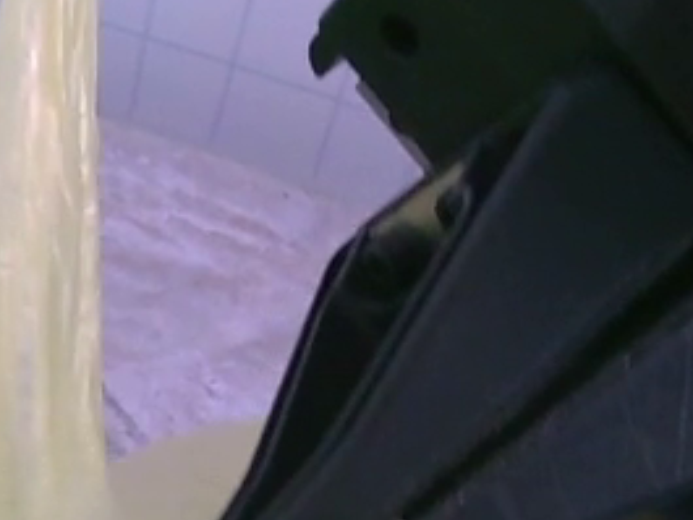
What's the 3D distance the surface at (662, 260) to the surface at (315, 484)?
=> around 4.2cm
Looking at this photo, what's the depth of the surface at (657, 482)?
=> around 10.3cm
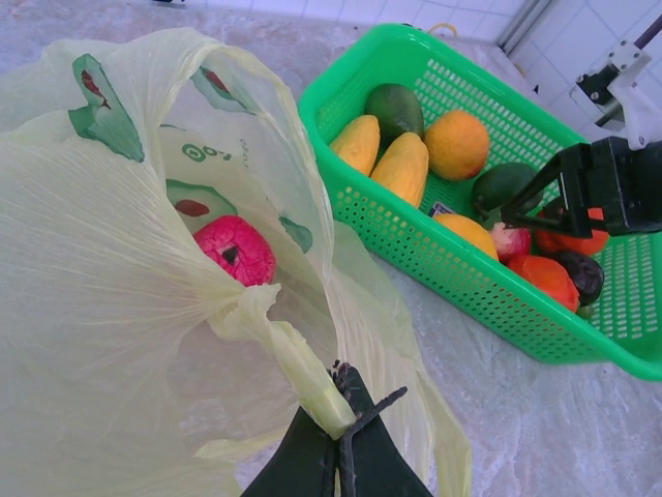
What's the 3D distance the surface at (660, 224) to the surface at (504, 223)?
=> around 12.9cm
Looking at this photo, what's the depth of the surface at (193, 20)?
=> around 46.8cm
